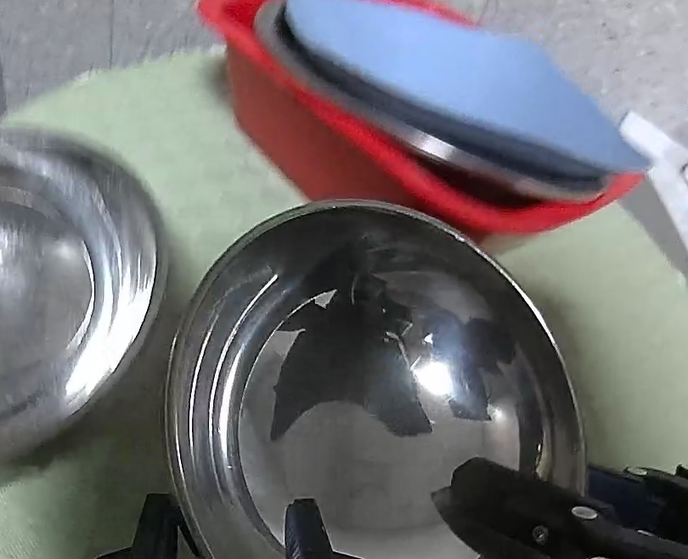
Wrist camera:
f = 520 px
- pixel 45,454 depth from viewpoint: 7.1 in
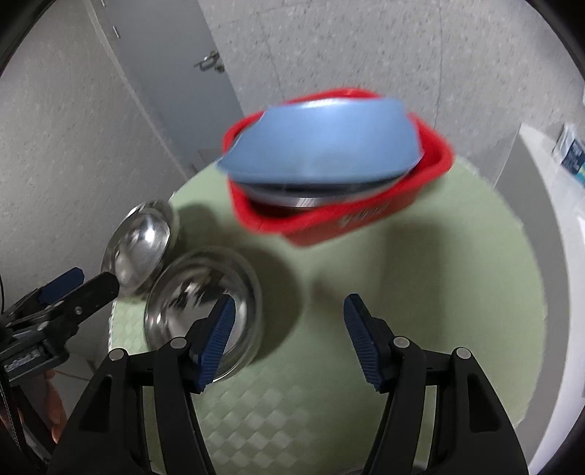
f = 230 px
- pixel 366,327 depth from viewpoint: 3.3 in
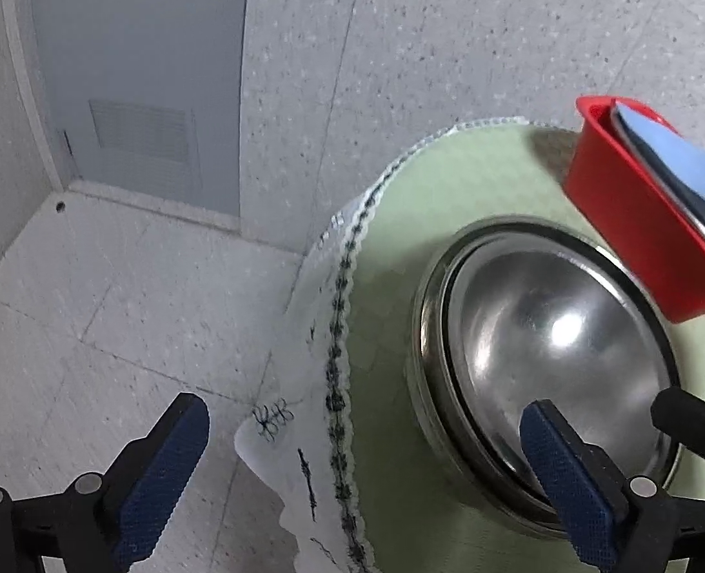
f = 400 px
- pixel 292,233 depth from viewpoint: 53.2 in
